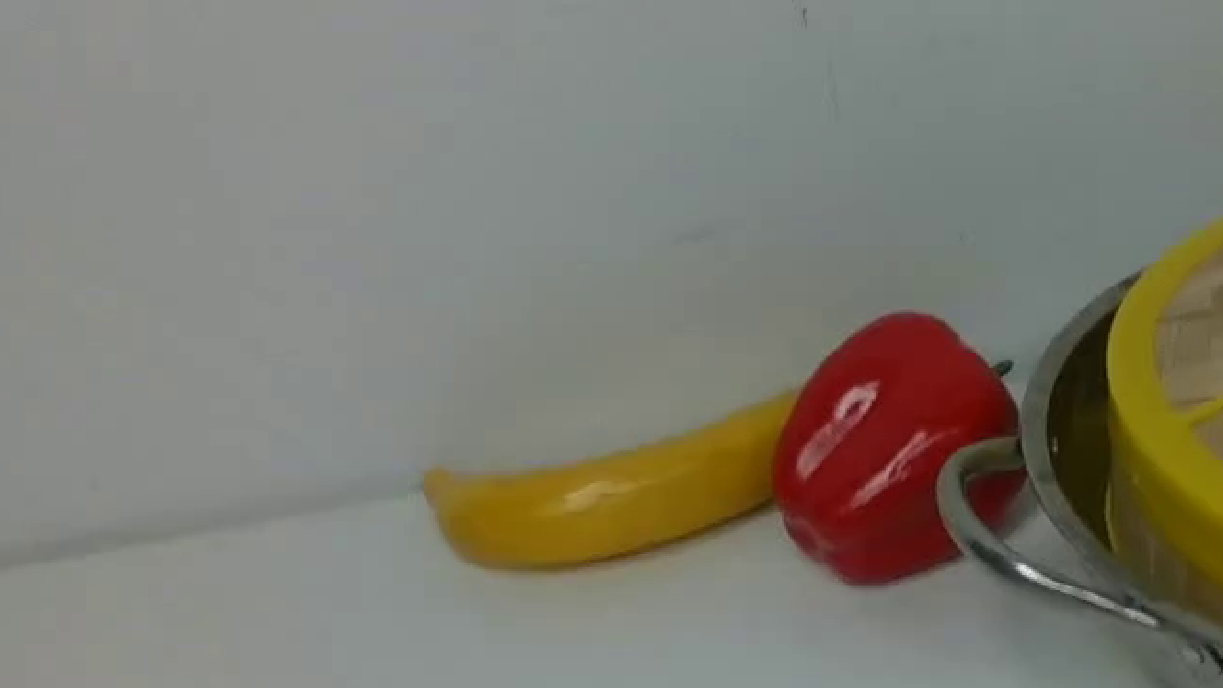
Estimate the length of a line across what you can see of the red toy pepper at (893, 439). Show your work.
Physical size ≈ 9.1 cm
Edge pixels: (829, 569), (949, 329)
Size in the image = √((949 - 829)² + (569 - 329)²) = 268 px
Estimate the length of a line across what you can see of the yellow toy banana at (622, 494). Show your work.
Physical size ≈ 3.5 cm
Edge pixels: (614, 455), (635, 550)
Size in the image = √((635 - 614)² + (550 - 455)²) = 97 px
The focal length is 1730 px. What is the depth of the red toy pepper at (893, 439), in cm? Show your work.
Distance from the camera = focal length × physical size / size in the image = 1730 × 9.1 / 268 = 58.7 cm
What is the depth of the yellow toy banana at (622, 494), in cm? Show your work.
Distance from the camera = focal length × physical size / size in the image = 1730 × 3.5 / 97 = 62.4 cm
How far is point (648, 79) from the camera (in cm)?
59.5
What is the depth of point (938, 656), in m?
0.563
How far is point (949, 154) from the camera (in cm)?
63.1
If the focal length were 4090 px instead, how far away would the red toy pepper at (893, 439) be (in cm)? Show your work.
Distance from the camera = focal length × physical size / size in the image = 4090 × 9.1 / 268 = 138.9 cm
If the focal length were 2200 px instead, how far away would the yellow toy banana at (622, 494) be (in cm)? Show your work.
Distance from the camera = focal length × physical size / size in the image = 2200 × 3.5 / 97 = 79.4 cm
